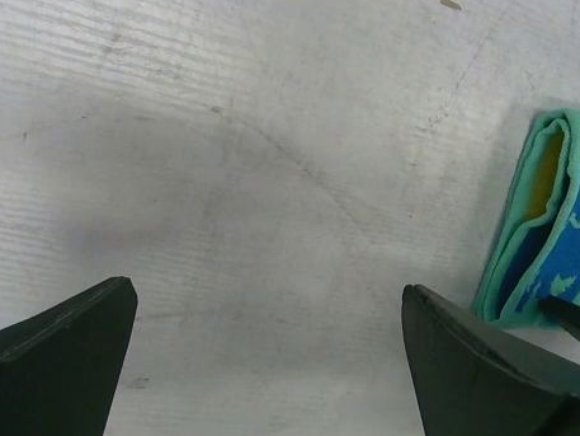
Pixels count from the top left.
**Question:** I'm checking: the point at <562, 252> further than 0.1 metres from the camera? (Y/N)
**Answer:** Y

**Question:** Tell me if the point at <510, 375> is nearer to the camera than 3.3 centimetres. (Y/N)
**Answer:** N

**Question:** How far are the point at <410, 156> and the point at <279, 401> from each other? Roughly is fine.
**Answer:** roughly 14 centimetres

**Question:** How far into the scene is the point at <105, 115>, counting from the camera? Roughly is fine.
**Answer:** roughly 20 centimetres

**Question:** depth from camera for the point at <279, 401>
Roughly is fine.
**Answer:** roughly 26 centimetres

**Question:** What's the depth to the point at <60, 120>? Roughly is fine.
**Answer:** roughly 19 centimetres

